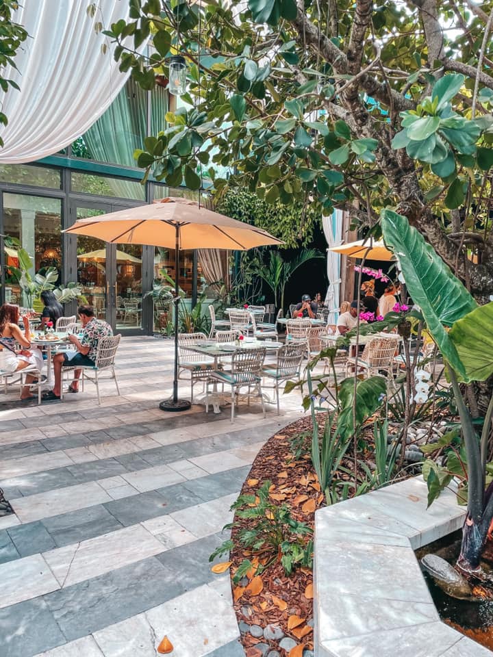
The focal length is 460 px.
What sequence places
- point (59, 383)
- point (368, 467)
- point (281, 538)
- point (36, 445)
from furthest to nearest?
point (59, 383) > point (36, 445) > point (368, 467) > point (281, 538)

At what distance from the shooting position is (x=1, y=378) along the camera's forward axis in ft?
20.6

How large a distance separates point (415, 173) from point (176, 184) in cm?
135

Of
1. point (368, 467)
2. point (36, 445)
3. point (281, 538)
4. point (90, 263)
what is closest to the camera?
point (281, 538)

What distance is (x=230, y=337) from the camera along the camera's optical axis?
7234 mm

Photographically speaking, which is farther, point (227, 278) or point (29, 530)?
point (227, 278)

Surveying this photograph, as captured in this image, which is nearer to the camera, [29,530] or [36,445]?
[29,530]

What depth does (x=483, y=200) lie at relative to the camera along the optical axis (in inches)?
120

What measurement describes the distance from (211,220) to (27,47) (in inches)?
173

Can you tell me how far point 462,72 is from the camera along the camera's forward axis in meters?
2.46

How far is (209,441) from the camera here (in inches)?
171

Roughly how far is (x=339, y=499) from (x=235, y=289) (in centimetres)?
1053

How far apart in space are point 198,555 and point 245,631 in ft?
1.93

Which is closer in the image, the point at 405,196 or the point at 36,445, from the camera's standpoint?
the point at 405,196

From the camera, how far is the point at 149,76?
2.67 meters

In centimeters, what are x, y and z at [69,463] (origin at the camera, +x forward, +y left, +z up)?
(370, 143, -109)

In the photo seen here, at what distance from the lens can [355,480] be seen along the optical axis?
104 inches

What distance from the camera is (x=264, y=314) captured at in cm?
1244

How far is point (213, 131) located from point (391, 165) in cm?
100

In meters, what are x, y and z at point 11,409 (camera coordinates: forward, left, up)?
(5.21, 2.67, -0.92)

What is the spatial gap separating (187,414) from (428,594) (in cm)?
400

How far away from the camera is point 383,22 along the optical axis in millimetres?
3152

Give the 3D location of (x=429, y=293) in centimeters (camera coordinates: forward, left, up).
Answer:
(167, -67, 13)
